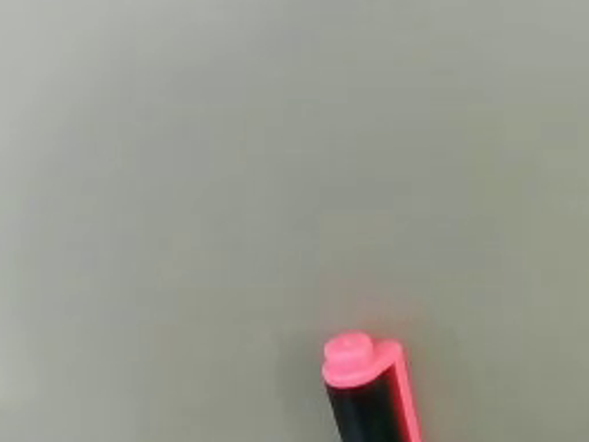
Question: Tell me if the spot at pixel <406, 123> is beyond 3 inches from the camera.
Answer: yes

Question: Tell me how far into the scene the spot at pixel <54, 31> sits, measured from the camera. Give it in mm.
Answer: ~126 millimetres

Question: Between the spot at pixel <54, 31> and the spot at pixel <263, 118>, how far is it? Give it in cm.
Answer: ~3.6 centimetres

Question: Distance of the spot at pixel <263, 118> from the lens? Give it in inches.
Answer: ~5.0 inches

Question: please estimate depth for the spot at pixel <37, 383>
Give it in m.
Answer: ~0.149 metres

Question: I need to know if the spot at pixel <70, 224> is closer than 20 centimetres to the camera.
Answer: yes

